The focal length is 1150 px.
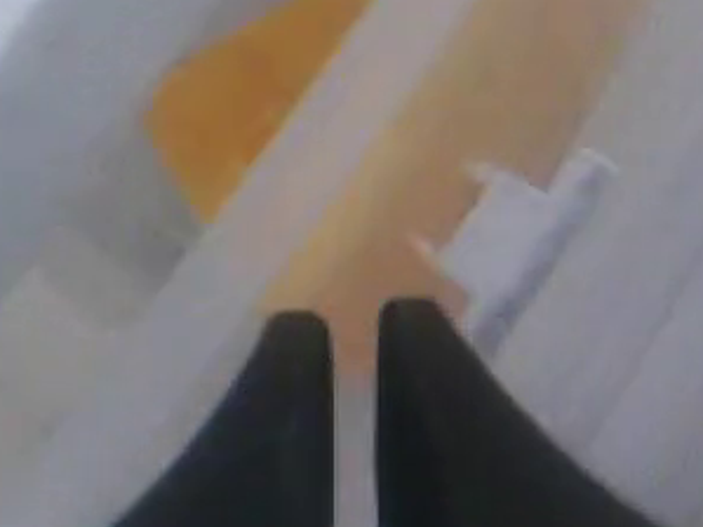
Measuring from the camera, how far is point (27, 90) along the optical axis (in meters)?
0.12

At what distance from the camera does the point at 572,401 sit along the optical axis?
305mm

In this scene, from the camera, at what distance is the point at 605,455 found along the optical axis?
12.13 inches

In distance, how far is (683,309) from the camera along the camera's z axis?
1.001ft

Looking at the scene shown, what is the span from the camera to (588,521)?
0.260 feet

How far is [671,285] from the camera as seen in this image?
0.30 m

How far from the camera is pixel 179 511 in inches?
3.34
